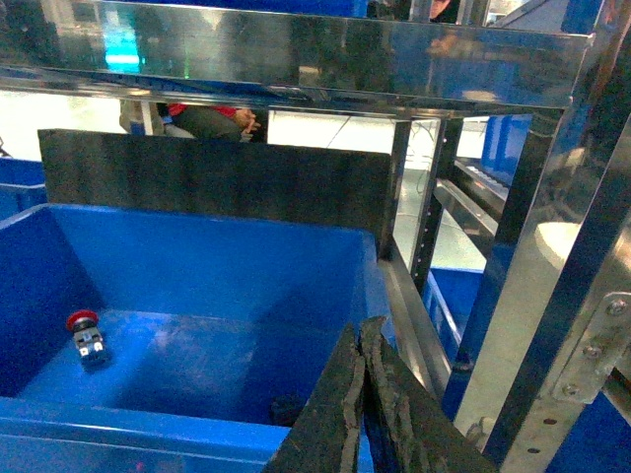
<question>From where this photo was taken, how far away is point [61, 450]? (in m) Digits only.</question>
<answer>0.250</answer>
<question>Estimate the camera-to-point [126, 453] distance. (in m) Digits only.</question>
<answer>0.245</answer>
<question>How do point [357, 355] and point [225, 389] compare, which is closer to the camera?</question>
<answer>point [357, 355]</answer>
